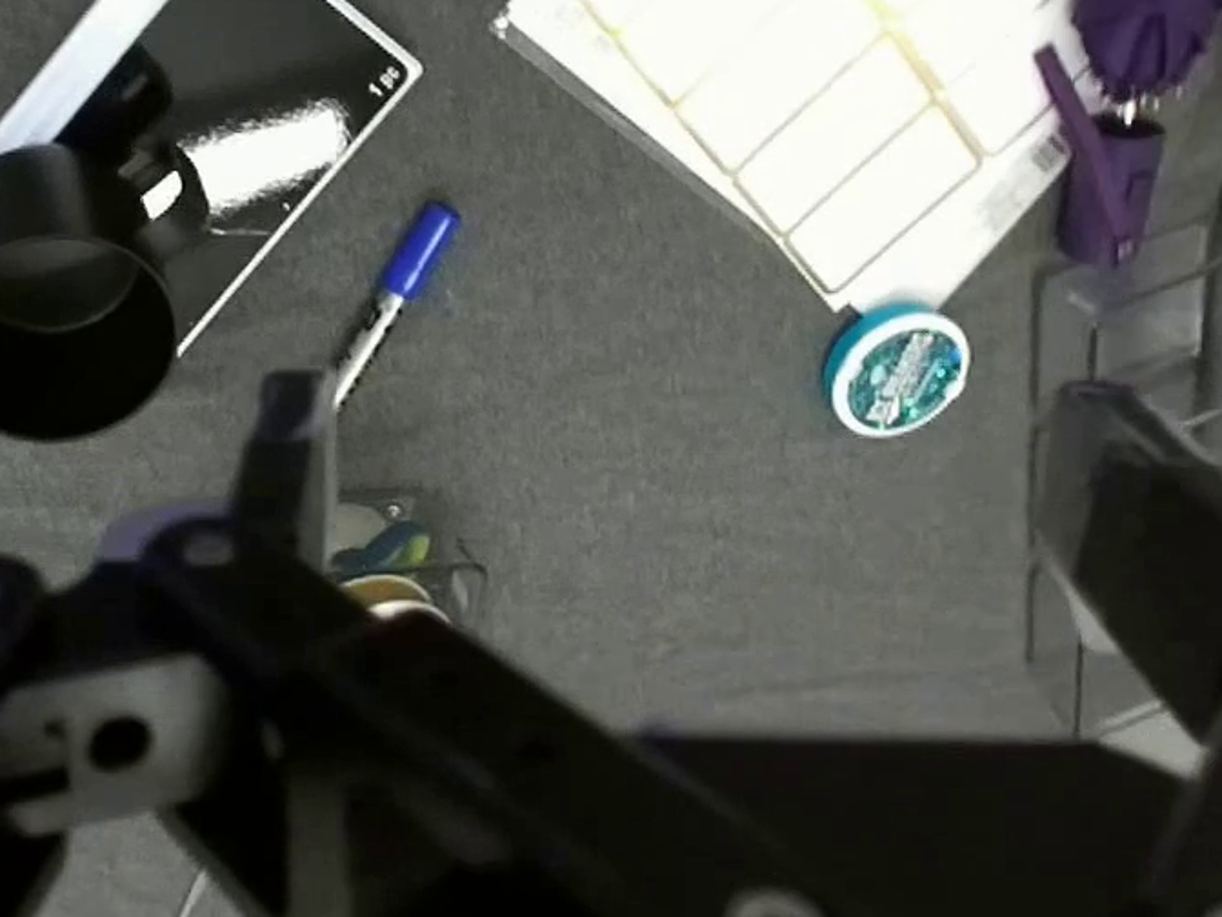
How broad is the teal tin @ (895, 373)?
=> ~8.2 centimeters
How far is the flat black-and-white packet @ (253, 33) from me, looking through this camera?
=> ~54.5 centimeters
camera to the black cup @ (28, 204) distance pls
=> ~47.1 centimeters
